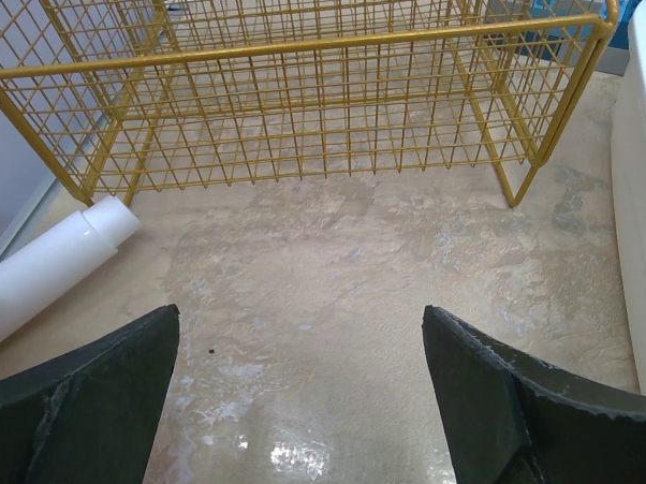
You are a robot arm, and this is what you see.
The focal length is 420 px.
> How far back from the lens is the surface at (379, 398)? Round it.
20 centimeters
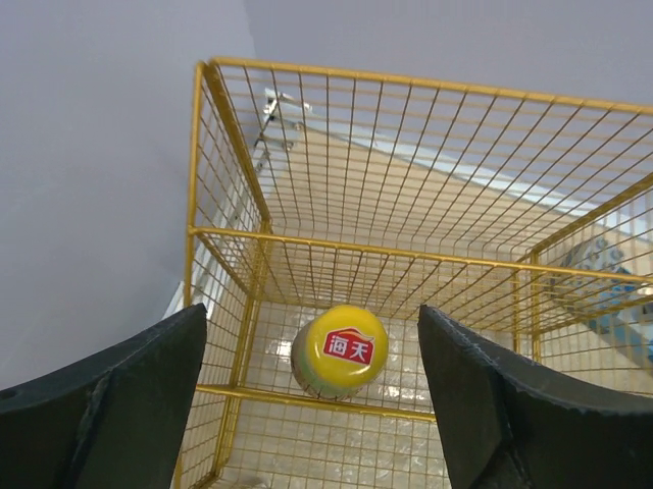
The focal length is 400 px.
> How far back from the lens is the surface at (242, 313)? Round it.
38 centimeters
